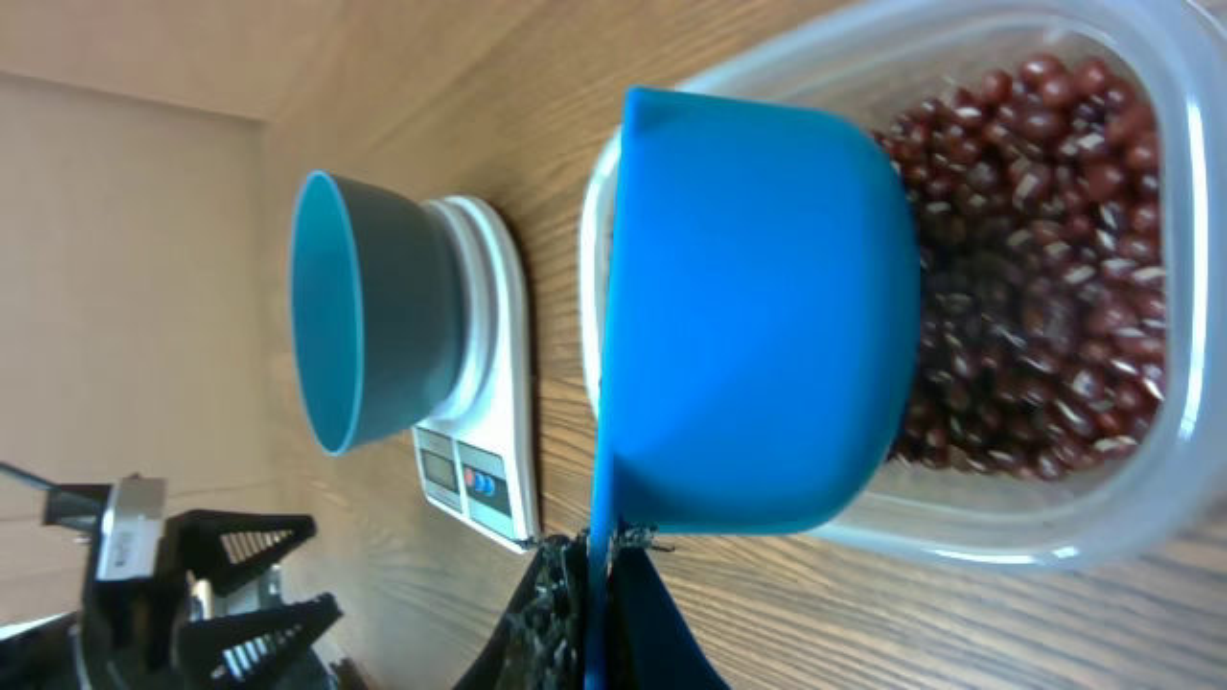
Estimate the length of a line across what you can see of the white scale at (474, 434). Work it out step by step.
Real span ≈ 21.6 cm
Edge pixels: (463, 197), (478, 529)
Span in pixels = √((478 − 463)² + (529 − 197)²) = 332 px
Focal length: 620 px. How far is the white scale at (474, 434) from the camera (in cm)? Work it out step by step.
Depth = focal length × real span ÷ span in pixels = 620 × 21.6 ÷ 332 = 40.3 cm
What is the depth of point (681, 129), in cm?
10.1
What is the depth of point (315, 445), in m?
0.812
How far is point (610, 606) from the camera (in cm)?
7.6
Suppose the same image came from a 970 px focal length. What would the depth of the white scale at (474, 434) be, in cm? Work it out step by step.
Depth = focal length × real span ÷ span in pixels = 970 × 21.6 ÷ 332 = 63.1 cm
